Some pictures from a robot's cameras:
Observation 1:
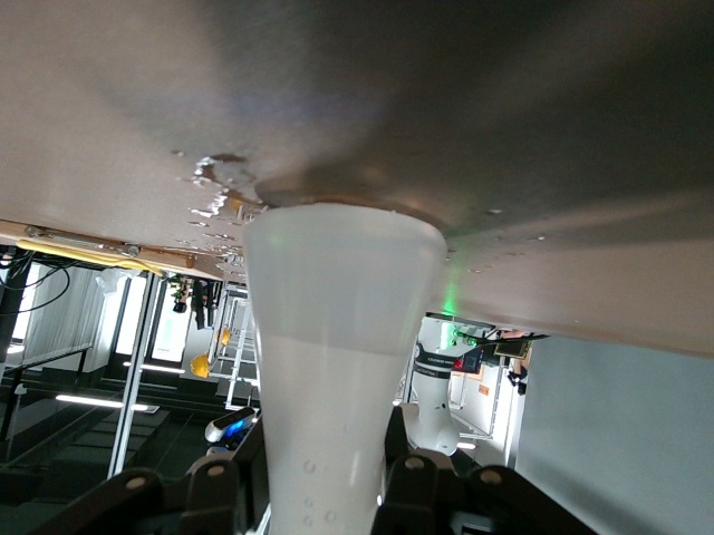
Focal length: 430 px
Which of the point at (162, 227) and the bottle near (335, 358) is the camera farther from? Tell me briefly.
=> Probably the point at (162, 227).
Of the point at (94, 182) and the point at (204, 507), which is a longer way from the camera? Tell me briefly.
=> Looks like the point at (94, 182).
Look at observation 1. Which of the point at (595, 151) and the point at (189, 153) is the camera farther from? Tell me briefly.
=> The point at (189, 153), by depth.
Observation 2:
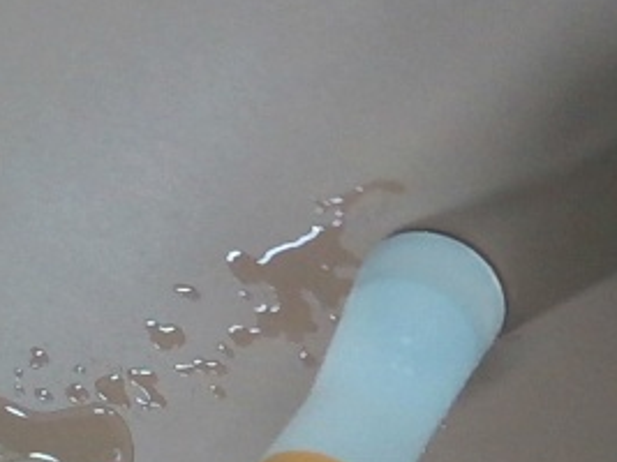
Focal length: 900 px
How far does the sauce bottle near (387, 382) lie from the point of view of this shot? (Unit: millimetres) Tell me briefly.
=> Roughly 332 mm from the viewpoint.
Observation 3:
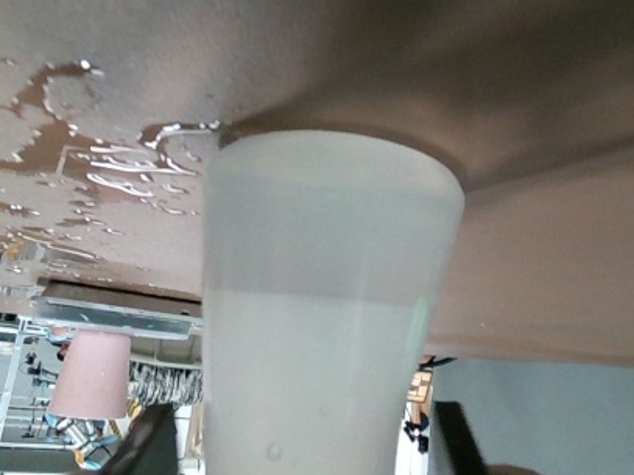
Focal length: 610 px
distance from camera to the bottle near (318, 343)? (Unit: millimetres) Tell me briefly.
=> That's 131 mm.
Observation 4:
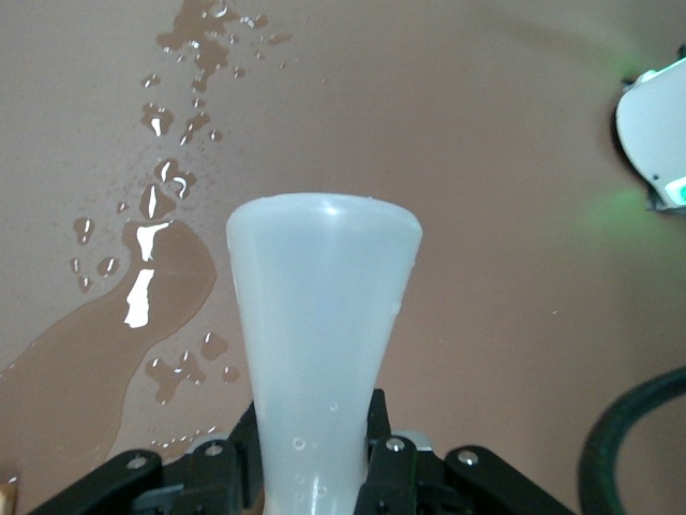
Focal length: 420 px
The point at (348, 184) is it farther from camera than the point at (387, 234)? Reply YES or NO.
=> YES
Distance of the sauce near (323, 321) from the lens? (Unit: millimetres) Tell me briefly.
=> That's 107 mm.
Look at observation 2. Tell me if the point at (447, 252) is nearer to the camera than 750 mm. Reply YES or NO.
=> YES
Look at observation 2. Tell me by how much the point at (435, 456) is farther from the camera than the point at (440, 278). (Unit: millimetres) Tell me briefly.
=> 94 mm.
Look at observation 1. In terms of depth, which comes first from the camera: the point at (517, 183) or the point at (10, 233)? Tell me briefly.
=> The point at (517, 183), I think.
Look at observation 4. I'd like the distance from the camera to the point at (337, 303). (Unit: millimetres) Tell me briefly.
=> The point at (337, 303) sits about 108 mm away.
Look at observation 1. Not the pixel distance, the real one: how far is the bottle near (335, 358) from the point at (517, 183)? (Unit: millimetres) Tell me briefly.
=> Close to 60 mm.
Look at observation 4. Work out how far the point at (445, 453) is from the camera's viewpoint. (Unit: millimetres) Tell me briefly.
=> Around 341 mm.
